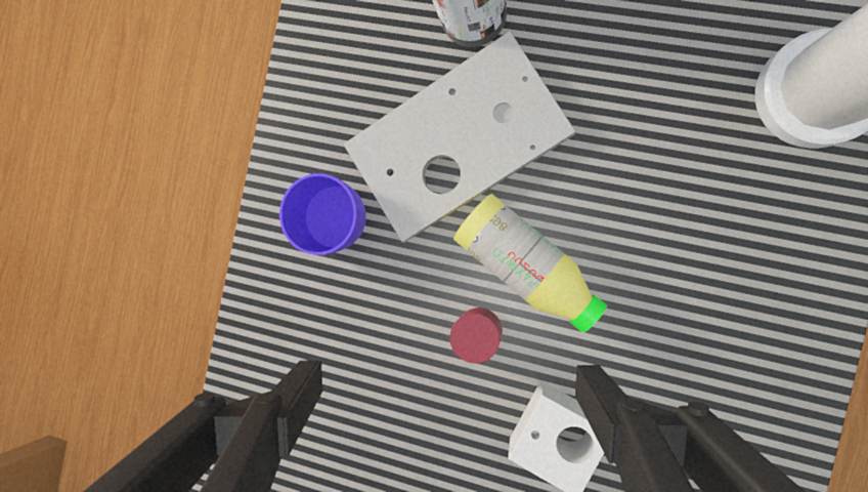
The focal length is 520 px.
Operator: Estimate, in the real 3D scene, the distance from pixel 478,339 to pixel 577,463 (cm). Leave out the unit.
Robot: 12.2
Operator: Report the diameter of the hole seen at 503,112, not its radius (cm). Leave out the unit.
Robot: 1.8
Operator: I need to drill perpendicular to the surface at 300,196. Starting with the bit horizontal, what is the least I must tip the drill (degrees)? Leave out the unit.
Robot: 6
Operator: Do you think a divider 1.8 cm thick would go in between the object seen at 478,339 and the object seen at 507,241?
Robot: Yes
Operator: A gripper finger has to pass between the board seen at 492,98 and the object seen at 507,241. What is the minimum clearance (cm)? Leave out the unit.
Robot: 0.9
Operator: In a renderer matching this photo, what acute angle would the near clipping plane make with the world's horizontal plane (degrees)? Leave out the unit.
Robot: 10
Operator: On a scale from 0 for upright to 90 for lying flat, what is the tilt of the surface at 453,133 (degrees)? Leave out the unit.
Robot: 90
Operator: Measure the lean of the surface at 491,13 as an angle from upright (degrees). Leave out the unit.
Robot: 0
